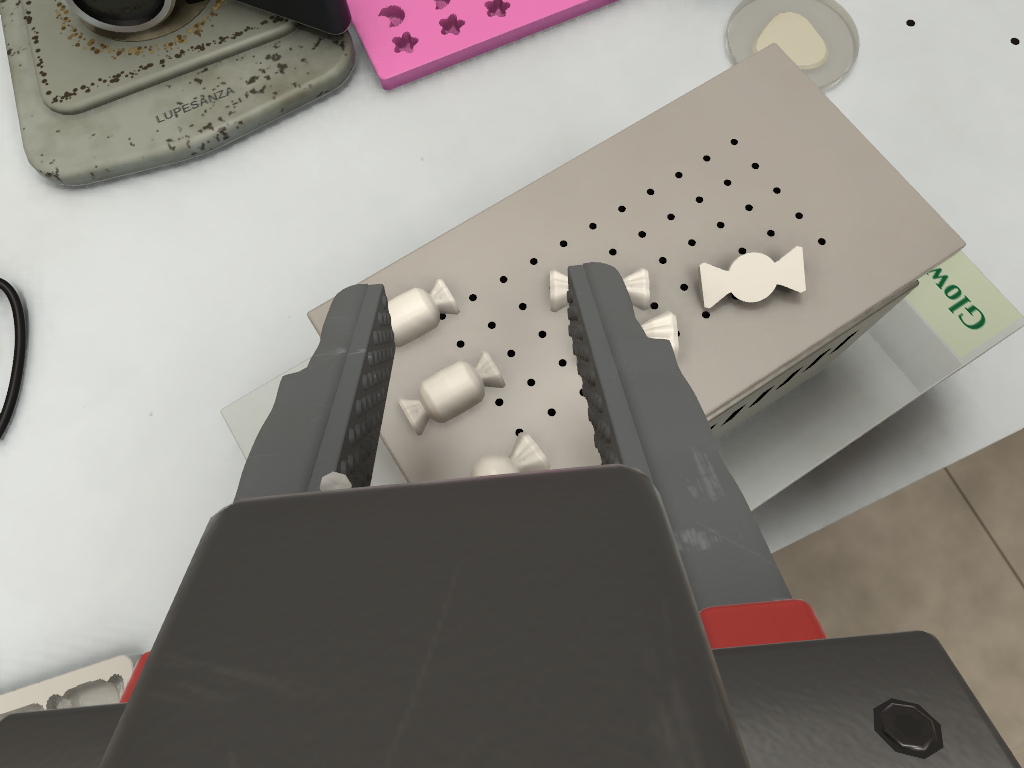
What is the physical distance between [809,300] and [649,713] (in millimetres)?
214

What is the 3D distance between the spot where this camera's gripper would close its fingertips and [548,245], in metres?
0.076

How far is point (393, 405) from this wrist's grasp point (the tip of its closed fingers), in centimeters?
6.5

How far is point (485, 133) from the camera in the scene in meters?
0.444

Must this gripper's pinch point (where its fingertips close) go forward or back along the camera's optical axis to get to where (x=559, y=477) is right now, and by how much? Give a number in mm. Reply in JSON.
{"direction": "back", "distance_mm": 118}

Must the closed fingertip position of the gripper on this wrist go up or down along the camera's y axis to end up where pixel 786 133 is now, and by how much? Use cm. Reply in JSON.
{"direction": "up", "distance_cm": 6.6}

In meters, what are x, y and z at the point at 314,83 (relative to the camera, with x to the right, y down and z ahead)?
(-0.119, -0.180, 0.443)

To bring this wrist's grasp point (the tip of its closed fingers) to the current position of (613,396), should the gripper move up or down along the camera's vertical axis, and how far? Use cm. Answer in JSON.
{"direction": "down", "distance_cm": 1.9}

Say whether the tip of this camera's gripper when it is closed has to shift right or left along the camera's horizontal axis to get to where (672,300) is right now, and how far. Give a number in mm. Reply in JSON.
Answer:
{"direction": "right", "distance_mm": 57}

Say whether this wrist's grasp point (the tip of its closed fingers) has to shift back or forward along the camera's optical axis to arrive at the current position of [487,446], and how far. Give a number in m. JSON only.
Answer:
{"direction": "forward", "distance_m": 0.049}

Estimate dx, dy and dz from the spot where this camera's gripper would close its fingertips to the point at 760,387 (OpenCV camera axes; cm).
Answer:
(8.4, 1.8, 5.9)

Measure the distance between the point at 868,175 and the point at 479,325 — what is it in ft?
0.445

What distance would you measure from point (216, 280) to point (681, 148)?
285 mm

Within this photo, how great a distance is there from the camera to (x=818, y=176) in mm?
240

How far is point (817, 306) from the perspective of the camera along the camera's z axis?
226mm

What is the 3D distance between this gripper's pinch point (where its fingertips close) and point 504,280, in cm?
7.1

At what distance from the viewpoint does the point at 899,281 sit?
0.748ft

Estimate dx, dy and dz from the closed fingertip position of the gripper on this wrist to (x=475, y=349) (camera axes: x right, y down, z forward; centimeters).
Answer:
(-0.4, 0.7, 5.8)

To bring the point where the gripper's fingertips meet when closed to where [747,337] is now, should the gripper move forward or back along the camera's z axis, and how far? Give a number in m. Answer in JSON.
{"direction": "forward", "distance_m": 0.056}

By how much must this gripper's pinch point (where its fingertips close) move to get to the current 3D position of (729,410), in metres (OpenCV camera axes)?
(0.074, 0.025, 0.060)
